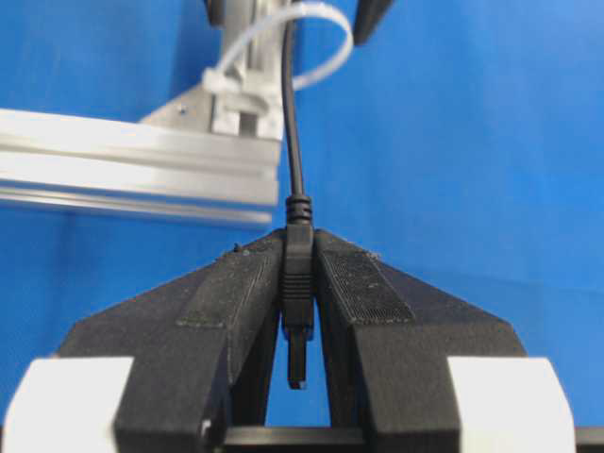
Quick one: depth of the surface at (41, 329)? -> It's about 22.7 centimeters away.
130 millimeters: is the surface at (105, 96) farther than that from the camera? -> Yes.
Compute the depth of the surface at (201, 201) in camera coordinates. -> It's 23.4 centimeters away.
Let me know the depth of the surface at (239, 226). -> 25.1 centimeters.
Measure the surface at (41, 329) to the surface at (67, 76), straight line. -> I get 11.6 centimeters.
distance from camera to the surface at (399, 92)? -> That's 30.5 centimeters.
